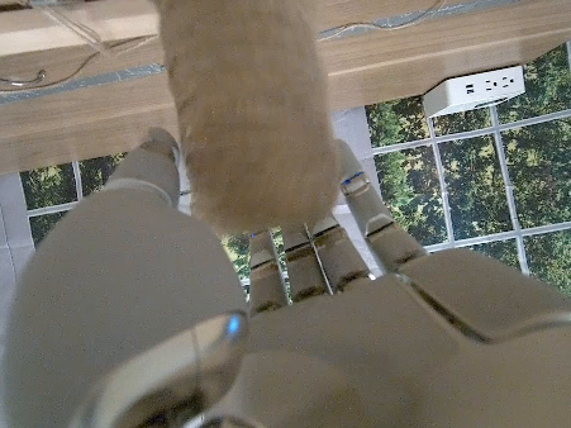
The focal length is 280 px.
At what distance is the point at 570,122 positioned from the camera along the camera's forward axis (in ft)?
2.010

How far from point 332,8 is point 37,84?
30.3 centimetres

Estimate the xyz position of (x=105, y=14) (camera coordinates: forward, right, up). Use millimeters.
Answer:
(214, -142, 144)

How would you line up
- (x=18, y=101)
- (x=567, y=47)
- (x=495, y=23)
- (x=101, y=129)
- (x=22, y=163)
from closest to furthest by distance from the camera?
1. (x=18, y=101)
2. (x=495, y=23)
3. (x=101, y=129)
4. (x=22, y=163)
5. (x=567, y=47)

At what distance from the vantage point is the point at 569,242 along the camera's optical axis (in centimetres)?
61.0

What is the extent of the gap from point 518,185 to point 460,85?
23.8 cm

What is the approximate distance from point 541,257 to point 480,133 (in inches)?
10.12

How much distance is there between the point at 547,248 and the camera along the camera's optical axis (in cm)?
61.0

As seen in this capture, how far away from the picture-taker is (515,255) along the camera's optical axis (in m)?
0.608

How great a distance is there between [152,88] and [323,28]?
0.206 metres

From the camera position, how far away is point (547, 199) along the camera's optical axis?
2.016 ft

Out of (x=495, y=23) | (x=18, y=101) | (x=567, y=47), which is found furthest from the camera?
(x=567, y=47)

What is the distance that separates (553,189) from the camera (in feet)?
2.018

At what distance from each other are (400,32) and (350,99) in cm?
18.7

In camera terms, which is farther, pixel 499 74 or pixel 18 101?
pixel 499 74

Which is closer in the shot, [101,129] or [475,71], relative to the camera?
[101,129]

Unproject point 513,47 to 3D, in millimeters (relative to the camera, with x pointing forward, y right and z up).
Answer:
(468, 340, 230)

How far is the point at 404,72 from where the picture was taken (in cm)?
46.8

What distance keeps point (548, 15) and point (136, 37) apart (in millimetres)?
490

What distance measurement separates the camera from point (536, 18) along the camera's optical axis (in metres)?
0.391

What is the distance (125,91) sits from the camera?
32.9cm

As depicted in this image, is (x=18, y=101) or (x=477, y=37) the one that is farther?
(x=477, y=37)

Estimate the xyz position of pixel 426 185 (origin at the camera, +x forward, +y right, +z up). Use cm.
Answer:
(60.7, 28.3, 5.2)
